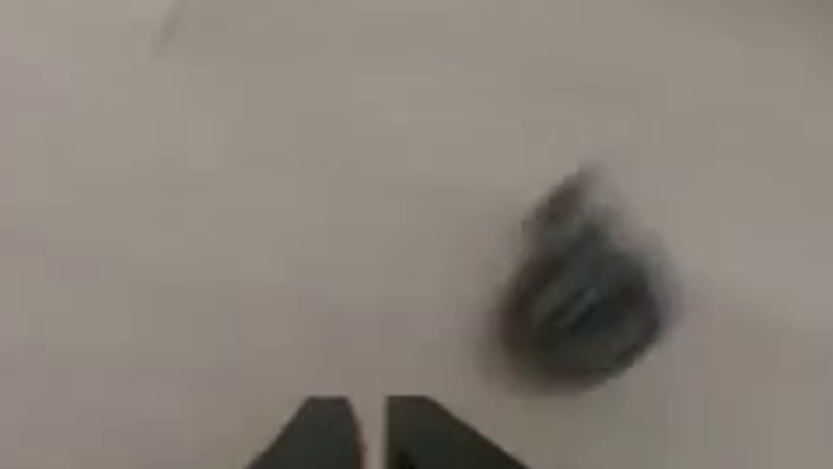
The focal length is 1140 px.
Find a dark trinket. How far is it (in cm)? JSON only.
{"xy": [582, 288], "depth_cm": 15.2}
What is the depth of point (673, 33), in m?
0.160
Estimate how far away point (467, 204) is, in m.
0.157
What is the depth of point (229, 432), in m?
0.152
